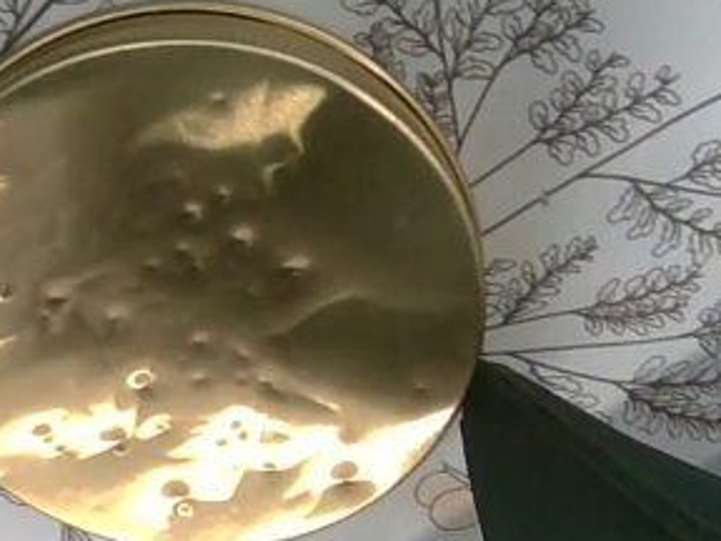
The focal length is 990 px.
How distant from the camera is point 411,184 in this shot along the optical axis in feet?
0.408

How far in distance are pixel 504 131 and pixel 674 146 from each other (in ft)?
0.076

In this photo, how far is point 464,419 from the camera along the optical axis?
0.496 feet

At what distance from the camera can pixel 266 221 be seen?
12.3cm

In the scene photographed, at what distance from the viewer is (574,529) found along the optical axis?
0.109m

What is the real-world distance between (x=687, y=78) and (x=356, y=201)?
4.9 cm

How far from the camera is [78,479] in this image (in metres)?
0.138

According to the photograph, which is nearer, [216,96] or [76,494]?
[216,96]

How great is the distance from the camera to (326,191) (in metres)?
0.123

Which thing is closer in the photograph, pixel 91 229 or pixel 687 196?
pixel 91 229

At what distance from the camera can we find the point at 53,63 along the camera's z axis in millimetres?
112

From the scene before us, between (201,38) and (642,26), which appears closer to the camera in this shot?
(201,38)

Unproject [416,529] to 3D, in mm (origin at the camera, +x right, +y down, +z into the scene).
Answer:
(9, 44, 172)

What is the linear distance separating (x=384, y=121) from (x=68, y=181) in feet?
0.128

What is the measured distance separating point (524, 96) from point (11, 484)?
0.091 m

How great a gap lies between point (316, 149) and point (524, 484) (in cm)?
4.8

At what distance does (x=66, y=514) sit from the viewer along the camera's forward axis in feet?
0.463

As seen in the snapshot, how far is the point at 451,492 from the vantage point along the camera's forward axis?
0.556 feet

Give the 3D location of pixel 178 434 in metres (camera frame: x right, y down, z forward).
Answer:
(-0.025, 0.023, 0.136)

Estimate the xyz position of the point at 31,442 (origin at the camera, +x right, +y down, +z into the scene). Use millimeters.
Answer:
(-46, 24, 134)
